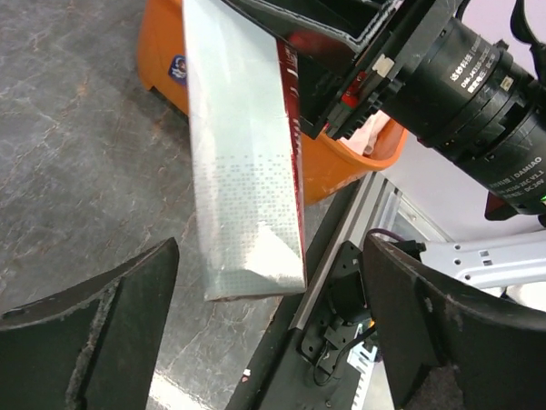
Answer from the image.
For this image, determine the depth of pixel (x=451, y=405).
0.080 m
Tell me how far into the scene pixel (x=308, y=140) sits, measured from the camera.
0.407 m
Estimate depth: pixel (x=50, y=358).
0.065 m
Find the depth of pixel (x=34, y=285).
0.330 m
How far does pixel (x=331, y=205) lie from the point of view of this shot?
0.602 m
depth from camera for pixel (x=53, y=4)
0.483 m
